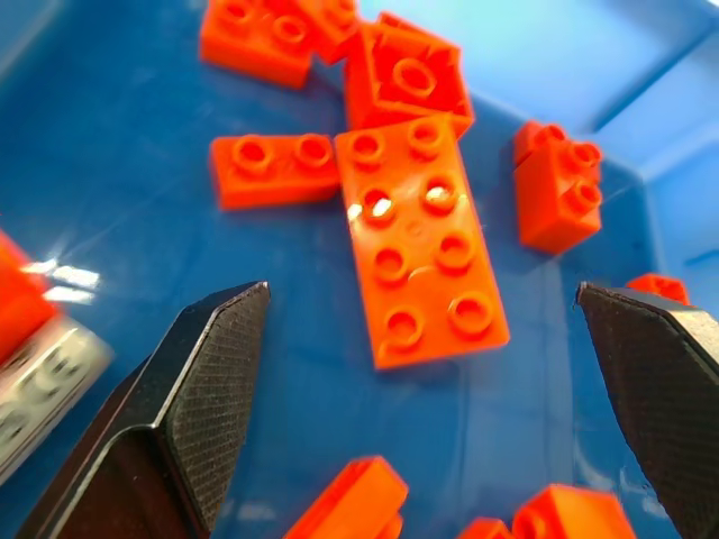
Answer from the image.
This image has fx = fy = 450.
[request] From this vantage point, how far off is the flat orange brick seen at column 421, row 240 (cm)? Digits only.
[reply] 10.9
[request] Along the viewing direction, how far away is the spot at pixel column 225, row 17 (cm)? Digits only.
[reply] 12.2
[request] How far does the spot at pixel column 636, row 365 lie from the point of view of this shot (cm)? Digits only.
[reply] 7.7
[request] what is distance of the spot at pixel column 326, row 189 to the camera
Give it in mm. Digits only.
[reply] 121
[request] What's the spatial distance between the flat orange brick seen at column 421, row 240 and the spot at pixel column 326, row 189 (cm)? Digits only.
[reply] 3.1
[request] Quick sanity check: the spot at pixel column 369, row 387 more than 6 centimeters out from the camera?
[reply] yes
